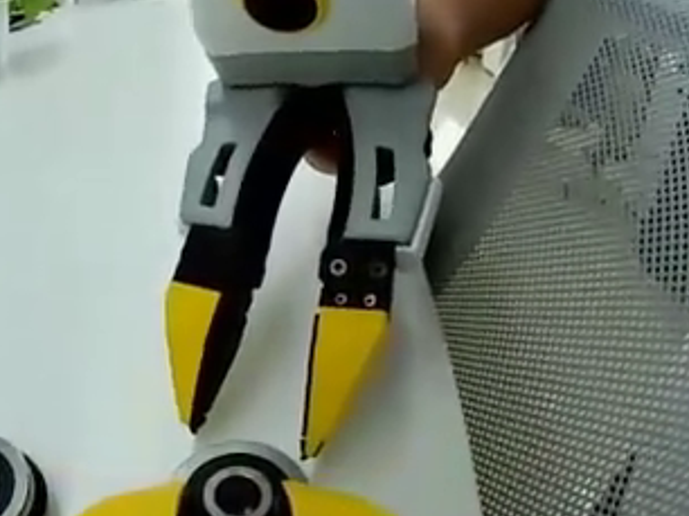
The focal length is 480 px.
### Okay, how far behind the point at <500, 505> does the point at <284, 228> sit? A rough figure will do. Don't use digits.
ten centimetres

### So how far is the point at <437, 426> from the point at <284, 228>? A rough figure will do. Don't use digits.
fourteen centimetres

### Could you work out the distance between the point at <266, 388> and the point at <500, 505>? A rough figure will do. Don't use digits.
ten centimetres

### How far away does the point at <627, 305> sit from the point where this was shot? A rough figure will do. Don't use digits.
sixteen centimetres

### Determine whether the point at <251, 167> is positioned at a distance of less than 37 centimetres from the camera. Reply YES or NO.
YES

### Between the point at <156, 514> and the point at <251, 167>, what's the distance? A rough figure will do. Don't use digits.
twelve centimetres

